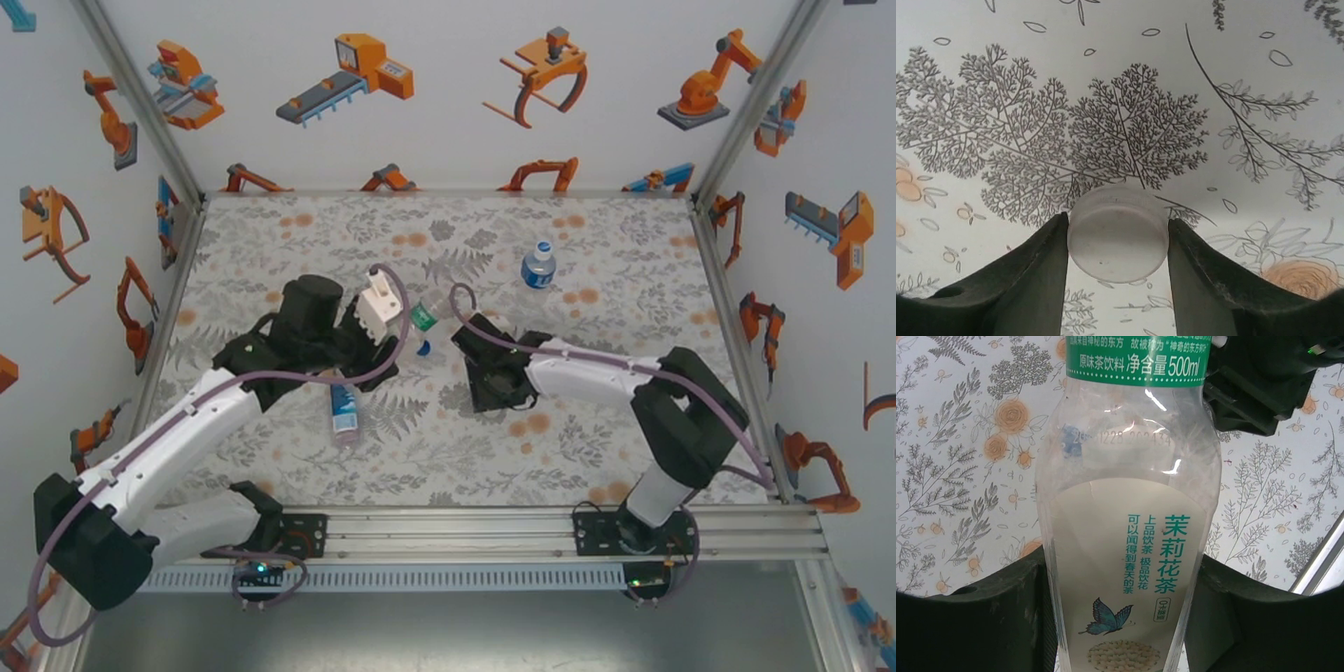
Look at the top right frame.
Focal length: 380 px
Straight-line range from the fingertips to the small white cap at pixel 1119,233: 1.1 cm.
